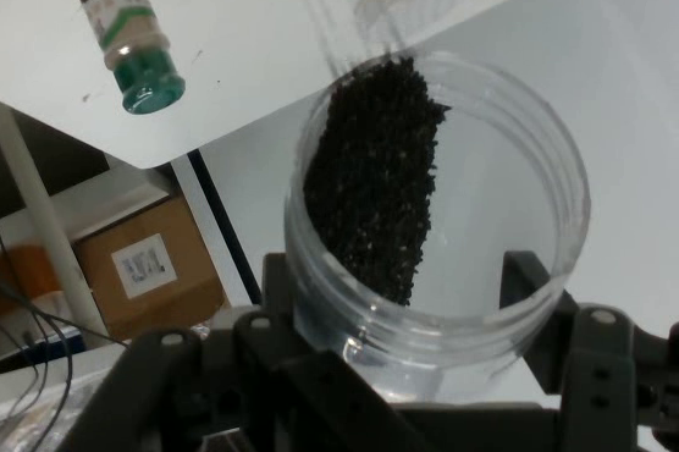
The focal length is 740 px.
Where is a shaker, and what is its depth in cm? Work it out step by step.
Position in the image: (123, 22)
Edge pixels: (93, 29), (150, 5)
Size in pixels = sqrt((150 - 93)^2 + (29 - 5)^2) = 62 px
Real size: about 3.4 cm
Distance from the camera = focal length * real size / size in pixels = 740 * 3.4 / 62 = 40.6 cm
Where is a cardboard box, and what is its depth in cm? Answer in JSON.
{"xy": [148, 264], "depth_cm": 136.7}
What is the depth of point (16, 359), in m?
1.25
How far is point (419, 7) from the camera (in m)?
0.41
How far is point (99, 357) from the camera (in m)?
1.04
